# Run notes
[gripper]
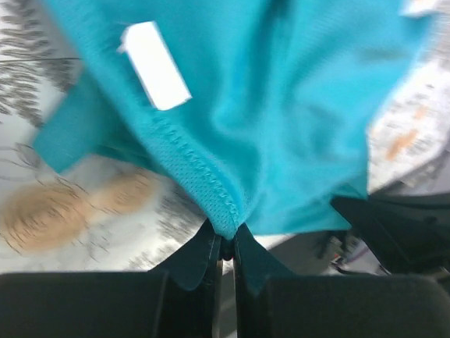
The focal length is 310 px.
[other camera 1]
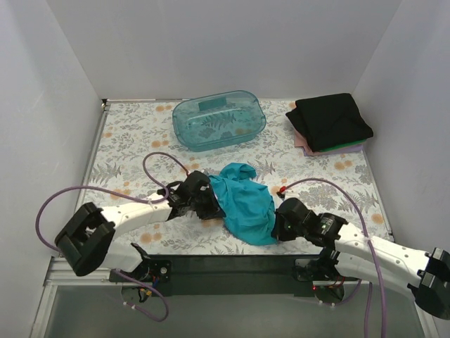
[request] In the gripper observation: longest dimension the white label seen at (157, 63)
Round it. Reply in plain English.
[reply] The longest measurement of the white label seen at (157, 63) is around 3 cm.
